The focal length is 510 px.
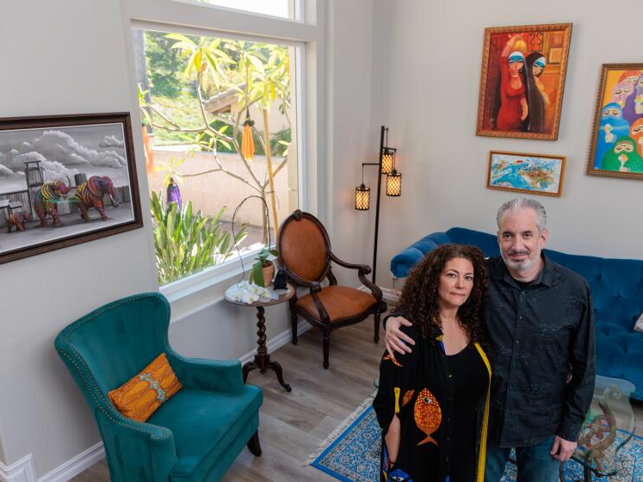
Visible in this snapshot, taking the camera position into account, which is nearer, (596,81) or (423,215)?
(596,81)

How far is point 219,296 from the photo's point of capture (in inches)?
145

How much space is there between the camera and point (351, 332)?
180 inches

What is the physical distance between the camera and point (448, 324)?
1.82 m

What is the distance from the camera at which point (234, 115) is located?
3.81m

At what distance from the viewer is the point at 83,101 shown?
103 inches

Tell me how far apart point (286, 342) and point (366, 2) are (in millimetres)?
3115

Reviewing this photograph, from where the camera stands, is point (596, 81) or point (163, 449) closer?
point (163, 449)

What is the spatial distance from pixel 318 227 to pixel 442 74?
69.3 inches

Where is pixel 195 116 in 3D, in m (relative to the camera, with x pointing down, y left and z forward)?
(-0.86, 0.87, 3.52)

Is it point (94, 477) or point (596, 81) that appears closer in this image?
point (94, 477)

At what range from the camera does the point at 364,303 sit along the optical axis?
4.08 meters

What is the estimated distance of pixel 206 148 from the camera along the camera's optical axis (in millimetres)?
3620

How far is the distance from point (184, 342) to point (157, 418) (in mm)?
809

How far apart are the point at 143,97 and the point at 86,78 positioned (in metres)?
0.54

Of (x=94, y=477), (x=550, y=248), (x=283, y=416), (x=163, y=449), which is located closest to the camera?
(x=163, y=449)

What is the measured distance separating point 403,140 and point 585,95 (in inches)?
62.8

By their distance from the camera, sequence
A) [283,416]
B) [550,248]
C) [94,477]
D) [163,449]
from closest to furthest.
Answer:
[163,449]
[94,477]
[283,416]
[550,248]

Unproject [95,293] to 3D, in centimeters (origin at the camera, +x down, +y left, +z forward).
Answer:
(29, 124, 283)

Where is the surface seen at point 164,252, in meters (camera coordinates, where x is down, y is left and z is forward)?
(0.08, 1.05, 3.41)

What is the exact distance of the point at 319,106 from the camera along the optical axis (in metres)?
4.28

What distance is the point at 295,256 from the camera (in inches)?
161

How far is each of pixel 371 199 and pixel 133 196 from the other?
2.71 m
